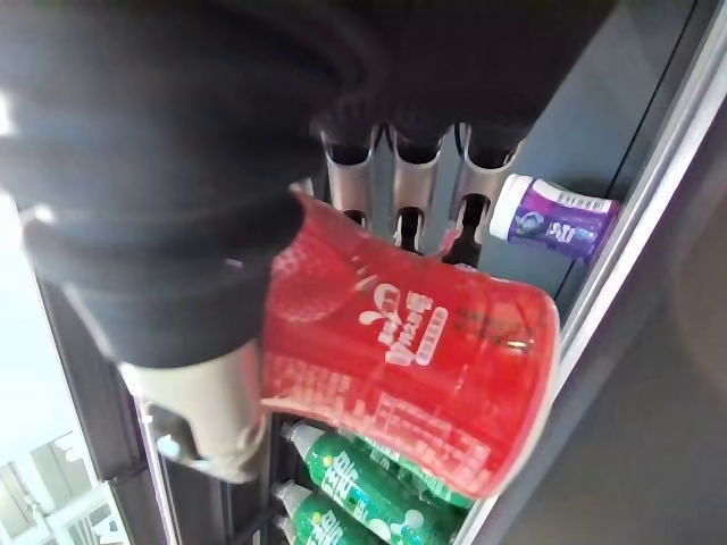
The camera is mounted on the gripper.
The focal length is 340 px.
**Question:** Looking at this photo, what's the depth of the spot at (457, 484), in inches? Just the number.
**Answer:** 3.8

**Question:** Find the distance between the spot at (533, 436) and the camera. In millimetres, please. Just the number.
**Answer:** 92

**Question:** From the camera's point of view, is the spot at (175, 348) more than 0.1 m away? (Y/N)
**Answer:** N

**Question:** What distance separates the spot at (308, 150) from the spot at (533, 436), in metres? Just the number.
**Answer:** 0.091

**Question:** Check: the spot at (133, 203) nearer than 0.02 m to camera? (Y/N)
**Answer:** N

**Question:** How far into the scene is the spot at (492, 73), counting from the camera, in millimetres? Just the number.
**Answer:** 67

